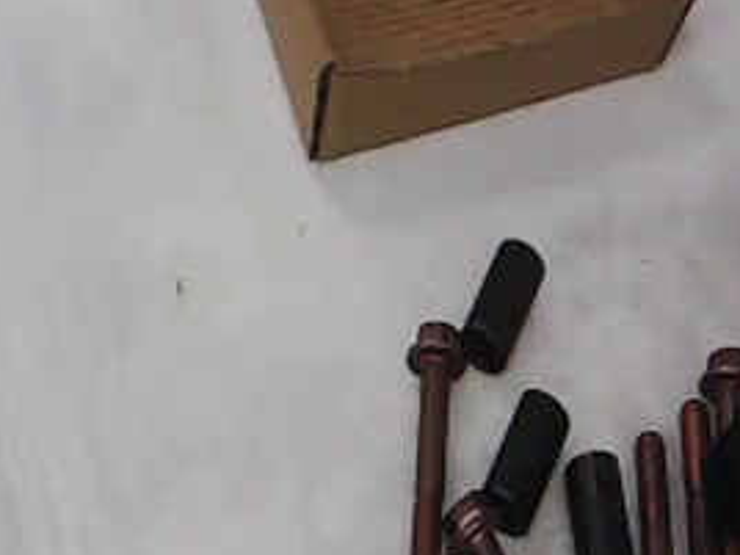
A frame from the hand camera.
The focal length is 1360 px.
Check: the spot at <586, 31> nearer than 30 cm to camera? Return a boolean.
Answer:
False
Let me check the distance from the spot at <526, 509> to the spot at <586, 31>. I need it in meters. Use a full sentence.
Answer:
The spot at <526, 509> and the spot at <586, 31> are 0.147 m apart.
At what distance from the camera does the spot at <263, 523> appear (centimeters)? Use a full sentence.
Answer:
From the lens, the spot at <263, 523> is about 35.7 cm away.
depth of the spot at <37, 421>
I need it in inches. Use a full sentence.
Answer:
Seen from the camera, the spot at <37, 421> lies at a depth of 14.3 in.
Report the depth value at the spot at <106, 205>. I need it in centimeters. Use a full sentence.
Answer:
The camera sees the spot at <106, 205> at a depth of 40.2 cm.
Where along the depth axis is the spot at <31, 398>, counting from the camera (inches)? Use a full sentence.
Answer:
The distance between the lens and the spot at <31, 398> is 14.4 in.
